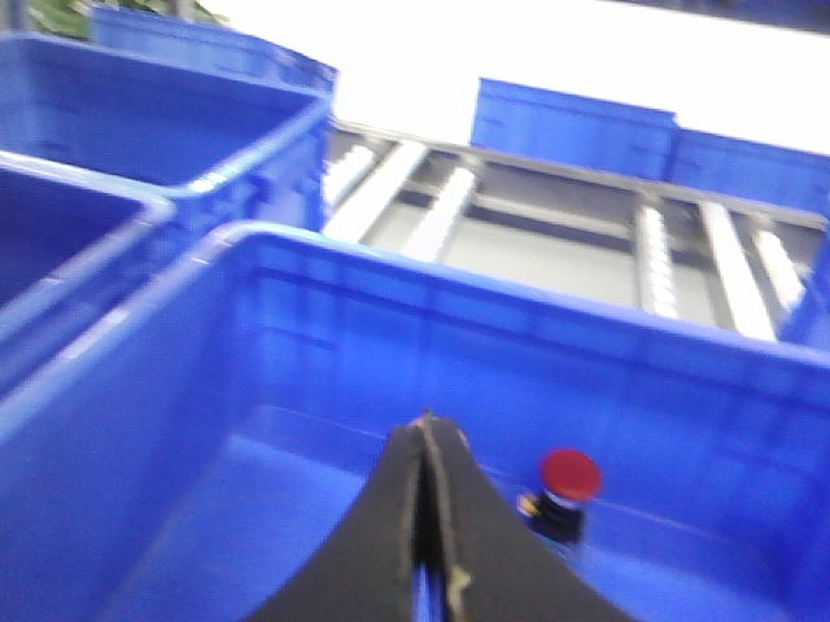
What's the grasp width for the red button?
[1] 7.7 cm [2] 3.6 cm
2
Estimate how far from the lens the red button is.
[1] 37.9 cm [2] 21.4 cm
1
